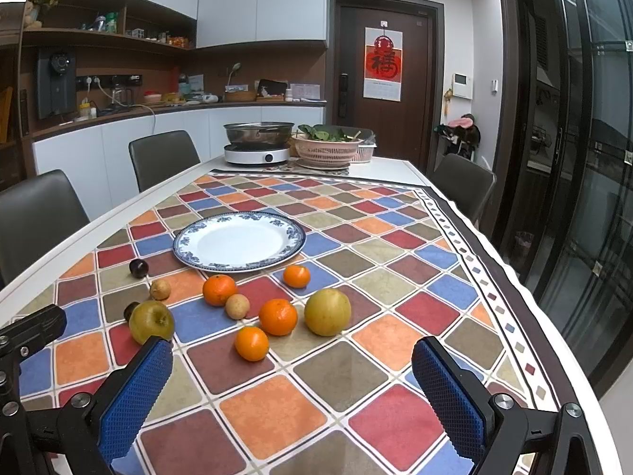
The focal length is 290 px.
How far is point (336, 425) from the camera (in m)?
0.206
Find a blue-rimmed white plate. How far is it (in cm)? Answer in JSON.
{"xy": [236, 242], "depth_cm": 48.4}
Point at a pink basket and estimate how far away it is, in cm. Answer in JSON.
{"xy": [320, 154], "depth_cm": 92.4}
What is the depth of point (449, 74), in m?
1.844
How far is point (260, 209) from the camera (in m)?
0.632
